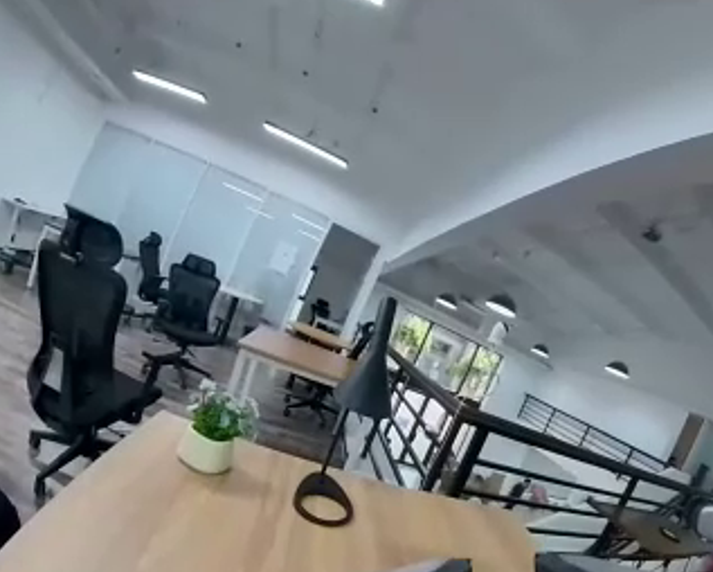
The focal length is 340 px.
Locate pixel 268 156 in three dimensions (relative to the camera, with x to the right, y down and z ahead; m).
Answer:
(-1.460, -2.083, 5.916)

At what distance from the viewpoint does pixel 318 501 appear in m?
0.755

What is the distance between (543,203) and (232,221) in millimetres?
5102

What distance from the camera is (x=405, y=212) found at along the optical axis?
19.859ft

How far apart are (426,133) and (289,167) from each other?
8.065 ft

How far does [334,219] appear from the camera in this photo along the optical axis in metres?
6.100

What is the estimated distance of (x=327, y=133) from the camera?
549.2cm

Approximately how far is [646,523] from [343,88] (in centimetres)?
563.9

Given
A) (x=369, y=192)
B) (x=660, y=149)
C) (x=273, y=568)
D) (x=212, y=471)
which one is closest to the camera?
(x=273, y=568)

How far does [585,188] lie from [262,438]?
2819 mm

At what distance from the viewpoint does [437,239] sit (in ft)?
11.441

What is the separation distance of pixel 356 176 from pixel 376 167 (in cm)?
38.0

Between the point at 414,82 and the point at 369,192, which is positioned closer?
the point at 414,82

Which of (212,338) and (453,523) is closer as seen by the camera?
(453,523)

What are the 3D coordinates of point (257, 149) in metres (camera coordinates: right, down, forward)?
(-1.642, -2.187, 5.883)

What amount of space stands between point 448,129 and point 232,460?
4269 mm

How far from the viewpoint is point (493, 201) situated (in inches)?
91.27

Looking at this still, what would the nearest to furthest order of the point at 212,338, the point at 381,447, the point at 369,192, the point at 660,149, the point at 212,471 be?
the point at 212,471 → the point at 660,149 → the point at 381,447 → the point at 212,338 → the point at 369,192

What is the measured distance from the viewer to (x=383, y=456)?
224.1 centimetres

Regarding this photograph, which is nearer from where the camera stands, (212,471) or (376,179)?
(212,471)

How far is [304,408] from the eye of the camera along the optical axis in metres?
3.753

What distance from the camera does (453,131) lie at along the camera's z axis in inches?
160.63

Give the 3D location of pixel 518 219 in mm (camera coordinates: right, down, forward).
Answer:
(995, -474, 2068)
